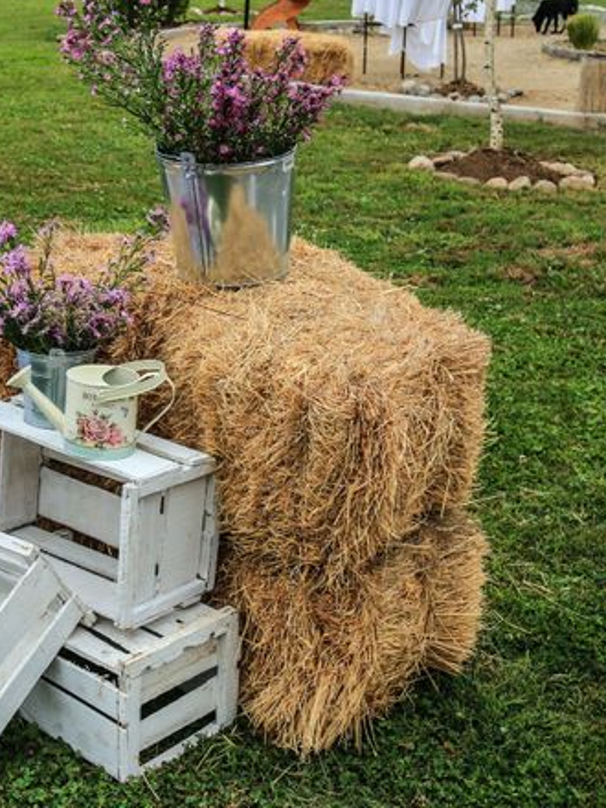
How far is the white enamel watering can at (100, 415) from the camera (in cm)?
304.3
